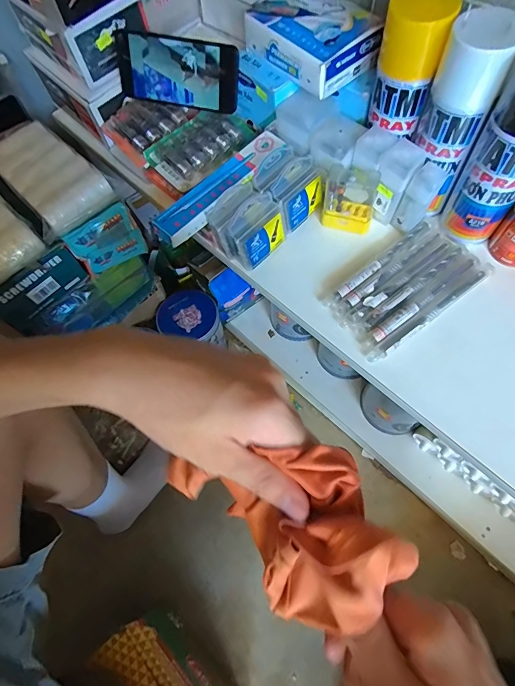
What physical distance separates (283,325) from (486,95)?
0.452 meters

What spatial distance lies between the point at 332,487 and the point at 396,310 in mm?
293

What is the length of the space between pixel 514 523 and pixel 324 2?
776mm

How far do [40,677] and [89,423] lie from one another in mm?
360

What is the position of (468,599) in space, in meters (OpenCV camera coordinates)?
(0.357, 0.434, 0.645)

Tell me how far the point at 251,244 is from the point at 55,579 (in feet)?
2.046

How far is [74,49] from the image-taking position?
0.472 m

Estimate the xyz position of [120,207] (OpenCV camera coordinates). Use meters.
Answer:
(-0.185, -0.183, 0.514)

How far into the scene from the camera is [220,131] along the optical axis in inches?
20.19

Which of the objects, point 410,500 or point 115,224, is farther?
point 410,500

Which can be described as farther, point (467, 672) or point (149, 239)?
point (149, 239)

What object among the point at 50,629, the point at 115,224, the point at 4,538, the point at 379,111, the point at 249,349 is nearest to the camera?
the point at 4,538

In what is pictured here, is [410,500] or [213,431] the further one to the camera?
[410,500]

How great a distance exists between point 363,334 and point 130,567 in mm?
578

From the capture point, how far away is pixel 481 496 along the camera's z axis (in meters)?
0.624

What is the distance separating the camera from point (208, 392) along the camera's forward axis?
0.662 feet

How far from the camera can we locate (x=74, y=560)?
0.642 metres

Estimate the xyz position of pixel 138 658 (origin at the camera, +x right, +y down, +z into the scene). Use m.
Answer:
(-0.141, 0.375, 0.454)

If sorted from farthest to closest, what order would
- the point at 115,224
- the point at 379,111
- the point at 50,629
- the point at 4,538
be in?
the point at 50,629 → the point at 115,224 → the point at 379,111 → the point at 4,538

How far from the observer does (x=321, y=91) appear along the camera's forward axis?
1.431 ft

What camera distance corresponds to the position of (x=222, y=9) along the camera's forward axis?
1.734 ft

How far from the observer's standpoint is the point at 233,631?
0.634 metres

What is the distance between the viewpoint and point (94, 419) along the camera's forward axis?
26.17 inches
